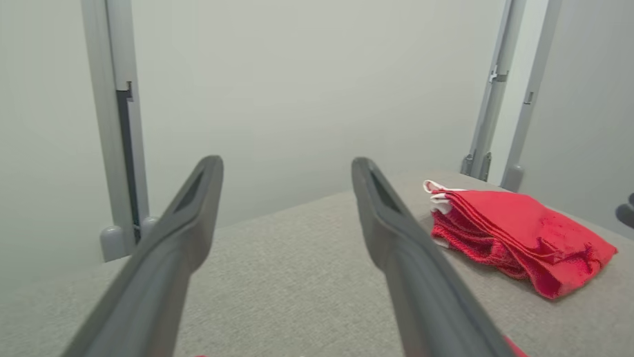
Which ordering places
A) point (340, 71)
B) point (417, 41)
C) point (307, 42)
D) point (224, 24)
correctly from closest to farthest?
point (224, 24) → point (307, 42) → point (340, 71) → point (417, 41)

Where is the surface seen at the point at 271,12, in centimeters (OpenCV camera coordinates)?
(-8.6, -31.4, 61.2)

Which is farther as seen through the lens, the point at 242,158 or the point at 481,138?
the point at 481,138

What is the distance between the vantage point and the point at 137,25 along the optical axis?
1.628 feet

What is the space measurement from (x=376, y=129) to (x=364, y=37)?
245 millimetres

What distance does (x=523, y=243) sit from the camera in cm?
34.7

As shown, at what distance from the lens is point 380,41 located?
2.582 feet

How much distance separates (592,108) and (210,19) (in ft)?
2.950

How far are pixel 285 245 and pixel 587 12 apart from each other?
896mm

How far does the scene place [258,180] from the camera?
29.51 inches

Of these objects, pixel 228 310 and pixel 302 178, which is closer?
pixel 228 310

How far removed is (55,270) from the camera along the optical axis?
569 millimetres

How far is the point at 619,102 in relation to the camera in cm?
79.5

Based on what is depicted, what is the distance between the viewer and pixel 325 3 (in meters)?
0.667

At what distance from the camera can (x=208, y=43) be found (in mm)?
569

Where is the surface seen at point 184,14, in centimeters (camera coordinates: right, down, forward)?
(-22.2, -27.2, 52.7)

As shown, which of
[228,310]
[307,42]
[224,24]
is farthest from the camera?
[307,42]

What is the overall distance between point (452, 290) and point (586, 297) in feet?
1.257

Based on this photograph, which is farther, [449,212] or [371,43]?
[371,43]

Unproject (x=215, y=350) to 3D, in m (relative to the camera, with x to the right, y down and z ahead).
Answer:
(-0.076, 0.128, 0.260)

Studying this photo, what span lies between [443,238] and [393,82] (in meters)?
0.565

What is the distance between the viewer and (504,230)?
1.190 ft

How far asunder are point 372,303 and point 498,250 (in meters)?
0.140
